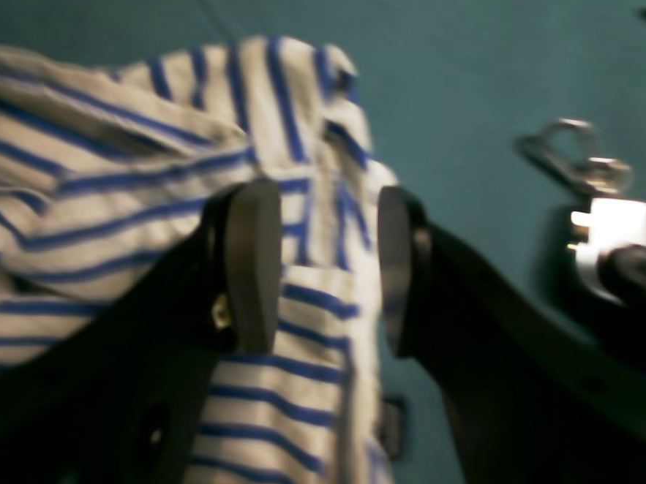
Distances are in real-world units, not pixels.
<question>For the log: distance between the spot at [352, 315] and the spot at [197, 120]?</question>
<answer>10.3 cm.</answer>
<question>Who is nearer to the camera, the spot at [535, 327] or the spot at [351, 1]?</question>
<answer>The spot at [535, 327].</answer>
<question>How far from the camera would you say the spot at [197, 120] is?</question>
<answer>16.4 cm.</answer>
